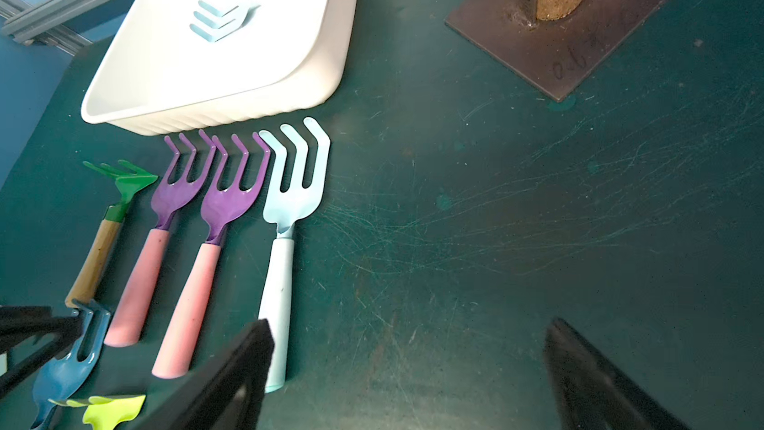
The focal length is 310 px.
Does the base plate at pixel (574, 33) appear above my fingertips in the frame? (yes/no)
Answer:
Yes.
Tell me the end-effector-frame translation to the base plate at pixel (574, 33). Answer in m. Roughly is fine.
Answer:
Right 0.15 m, up 0.07 m, forward 0.22 m.
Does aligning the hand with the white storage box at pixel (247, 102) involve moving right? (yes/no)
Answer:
No.
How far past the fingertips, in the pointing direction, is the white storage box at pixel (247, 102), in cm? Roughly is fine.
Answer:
24 cm.
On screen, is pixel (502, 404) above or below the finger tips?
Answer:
Below.
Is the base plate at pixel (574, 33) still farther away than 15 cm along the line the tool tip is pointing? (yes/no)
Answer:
Yes.
